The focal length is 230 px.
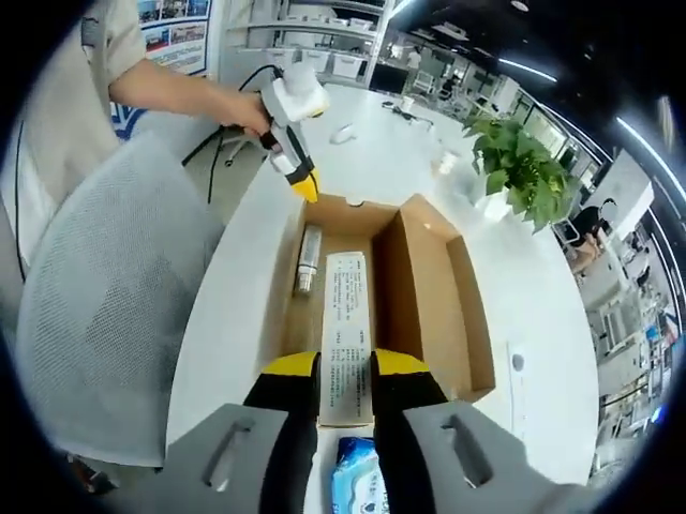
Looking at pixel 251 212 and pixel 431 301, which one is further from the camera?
pixel 251 212

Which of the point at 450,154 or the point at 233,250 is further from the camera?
the point at 450,154

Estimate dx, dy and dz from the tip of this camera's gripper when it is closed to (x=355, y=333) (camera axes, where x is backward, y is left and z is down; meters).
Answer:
(0.004, 0.005, -0.009)

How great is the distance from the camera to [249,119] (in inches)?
9.08

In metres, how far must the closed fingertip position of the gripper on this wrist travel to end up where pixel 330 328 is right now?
0.022

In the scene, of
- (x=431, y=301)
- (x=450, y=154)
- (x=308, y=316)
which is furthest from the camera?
(x=450, y=154)

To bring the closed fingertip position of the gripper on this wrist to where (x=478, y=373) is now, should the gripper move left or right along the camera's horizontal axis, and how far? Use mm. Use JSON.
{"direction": "right", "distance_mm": 202}

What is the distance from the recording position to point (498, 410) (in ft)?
0.845

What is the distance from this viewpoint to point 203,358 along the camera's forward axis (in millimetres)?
241

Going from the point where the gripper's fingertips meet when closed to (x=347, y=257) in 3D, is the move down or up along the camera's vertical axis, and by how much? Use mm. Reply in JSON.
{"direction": "up", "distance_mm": 52}

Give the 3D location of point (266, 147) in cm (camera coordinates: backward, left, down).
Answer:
(-26.4, 10.2, -14.1)

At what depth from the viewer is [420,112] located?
1187mm

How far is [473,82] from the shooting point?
3.952m

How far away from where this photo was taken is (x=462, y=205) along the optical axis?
589mm

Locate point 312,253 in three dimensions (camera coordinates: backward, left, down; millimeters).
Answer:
(-345, 48, 0)

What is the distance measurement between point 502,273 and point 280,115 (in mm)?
566

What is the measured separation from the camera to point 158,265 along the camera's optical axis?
24.4 cm

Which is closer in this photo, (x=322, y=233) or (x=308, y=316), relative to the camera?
(x=308, y=316)

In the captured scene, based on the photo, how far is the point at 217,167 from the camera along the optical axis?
1610mm

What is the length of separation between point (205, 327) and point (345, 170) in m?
0.474

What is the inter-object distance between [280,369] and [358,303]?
67 mm

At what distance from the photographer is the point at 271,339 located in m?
0.283

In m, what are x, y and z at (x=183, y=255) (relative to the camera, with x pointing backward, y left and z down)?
(-0.290, 0.250, 0.003)

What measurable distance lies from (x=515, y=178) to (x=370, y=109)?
81.6cm

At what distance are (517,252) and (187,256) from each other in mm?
800

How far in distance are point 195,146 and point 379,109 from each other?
1748 millimetres

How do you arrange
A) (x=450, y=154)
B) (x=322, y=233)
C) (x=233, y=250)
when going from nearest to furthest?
(x=233, y=250)
(x=322, y=233)
(x=450, y=154)
